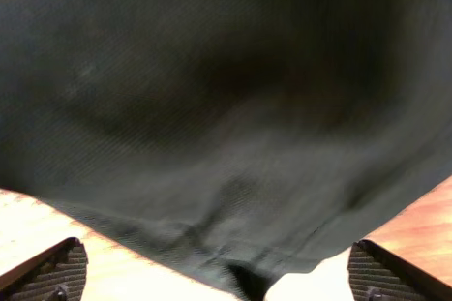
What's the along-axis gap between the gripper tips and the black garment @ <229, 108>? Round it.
2cm forward.
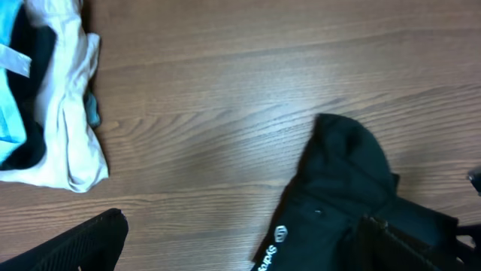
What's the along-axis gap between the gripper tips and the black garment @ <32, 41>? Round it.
27cm forward.
